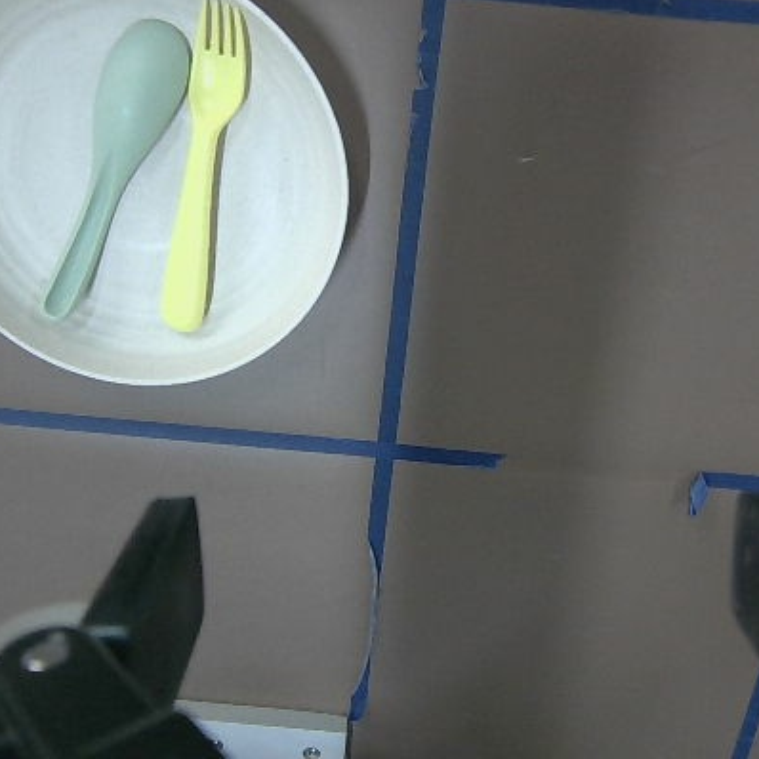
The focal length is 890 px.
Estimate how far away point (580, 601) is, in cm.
50.7
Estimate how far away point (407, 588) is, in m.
0.506
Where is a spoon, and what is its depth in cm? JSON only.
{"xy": [117, 157], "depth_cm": 40.7}
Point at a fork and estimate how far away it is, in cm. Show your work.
Pixel: (197, 168)
Edges: (187, 332), (229, 2)
Apparent size = √((229 - 187)² + (332 - 2)²) = 333 px
Actual size ≈ 15.5 cm
Depth = focal length × actual size / apparent size = 890 × 15.5 / 333 = 41.4 cm
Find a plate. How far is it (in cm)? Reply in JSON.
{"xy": [283, 197], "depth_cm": 42.4}
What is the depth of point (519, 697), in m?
0.534
